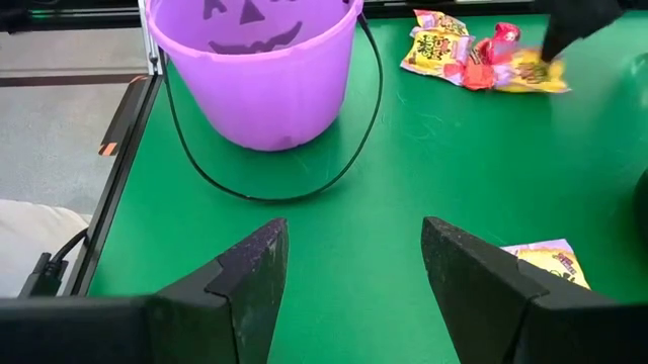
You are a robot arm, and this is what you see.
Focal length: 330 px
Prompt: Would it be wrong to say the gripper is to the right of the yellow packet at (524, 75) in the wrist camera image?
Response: yes

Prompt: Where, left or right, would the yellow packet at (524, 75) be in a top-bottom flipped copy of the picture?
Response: right

